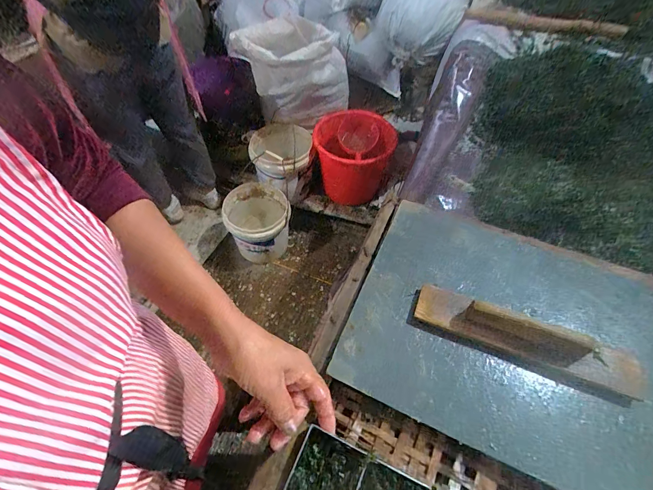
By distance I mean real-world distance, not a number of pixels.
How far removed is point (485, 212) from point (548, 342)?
0.38 meters

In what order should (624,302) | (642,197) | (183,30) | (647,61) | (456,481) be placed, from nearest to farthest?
(456,481)
(624,302)
(642,197)
(647,61)
(183,30)

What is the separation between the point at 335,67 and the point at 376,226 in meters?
1.12

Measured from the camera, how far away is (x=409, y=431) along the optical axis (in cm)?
35.6

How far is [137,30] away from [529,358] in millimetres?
1264

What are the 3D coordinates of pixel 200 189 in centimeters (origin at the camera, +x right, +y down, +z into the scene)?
(-62.9, -27.6, 169.5)

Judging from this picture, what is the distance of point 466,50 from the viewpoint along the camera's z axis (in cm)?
107.0

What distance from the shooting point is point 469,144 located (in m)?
0.86

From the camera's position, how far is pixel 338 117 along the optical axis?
146.5 cm

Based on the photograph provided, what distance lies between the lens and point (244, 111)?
1.58 meters

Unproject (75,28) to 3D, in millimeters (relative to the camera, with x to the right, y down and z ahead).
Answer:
(-680, -588, 924)

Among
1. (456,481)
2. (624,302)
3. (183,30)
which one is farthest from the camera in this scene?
(183,30)

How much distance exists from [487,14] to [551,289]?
112.3 centimetres

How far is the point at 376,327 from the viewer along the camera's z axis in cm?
40.0

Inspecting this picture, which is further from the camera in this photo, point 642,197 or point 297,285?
point 297,285

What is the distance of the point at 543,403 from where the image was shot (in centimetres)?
35.1

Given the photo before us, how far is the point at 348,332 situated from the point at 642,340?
333 millimetres

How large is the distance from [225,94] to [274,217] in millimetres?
607

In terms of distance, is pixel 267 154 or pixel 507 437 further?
pixel 267 154

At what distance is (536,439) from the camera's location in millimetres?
332

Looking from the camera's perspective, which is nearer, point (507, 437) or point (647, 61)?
point (507, 437)

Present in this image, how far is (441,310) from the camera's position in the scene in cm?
40.1

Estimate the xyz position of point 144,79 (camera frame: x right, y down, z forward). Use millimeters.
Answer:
(-588, -533, 1098)
